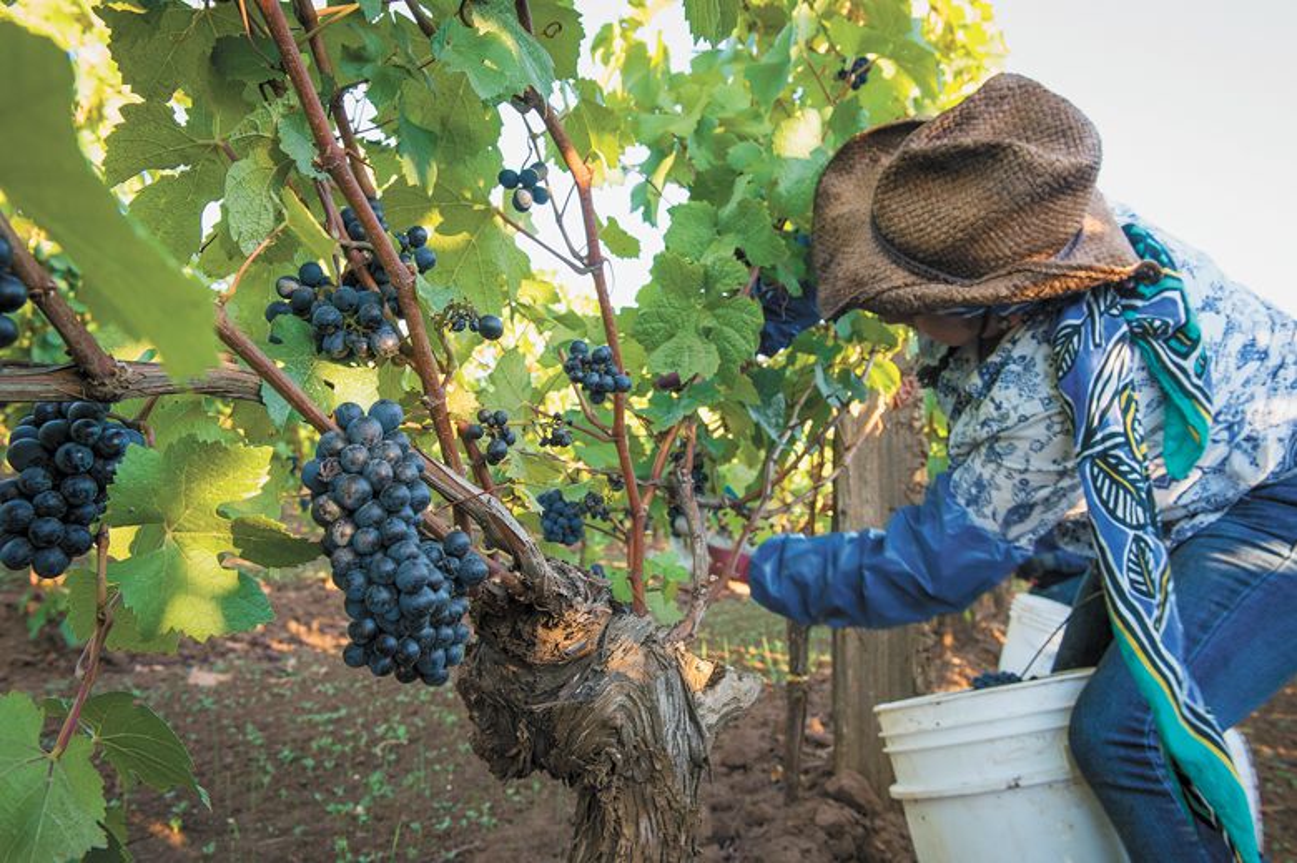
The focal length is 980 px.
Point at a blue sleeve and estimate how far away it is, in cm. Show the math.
Pixel: (885, 567)
Opposite edges: (752, 587), (1028, 551)
Size in the image = √((1028 - 752)² + (587 - 551)²) = 278 px
True size ≈ 33.0 cm
Depth = focal length · true size / size in the image = 980 · 33.0 / 278 = 116.3 cm
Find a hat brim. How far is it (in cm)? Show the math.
Pixel: (918, 283)
Opposite edges: (815, 226), (1128, 276)
Size in the image = √((1128 - 815)² + (276 - 226)²) = 317 px
True size ≈ 34.1 cm
Depth = focal length · true size / size in the image = 980 · 34.1 / 317 = 105.4 cm
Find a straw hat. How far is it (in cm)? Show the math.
Pixel: (968, 208)
Opposite edges: (815, 241), (1098, 175)
Size in the image = √((1098 - 815)² + (241 - 175)²) = 291 px
True size ≈ 29.9 cm
Depth = focal length · true size / size in the image = 980 · 29.9 / 291 = 100.7 cm
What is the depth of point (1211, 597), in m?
1.02
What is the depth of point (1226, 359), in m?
1.05
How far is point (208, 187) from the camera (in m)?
0.70
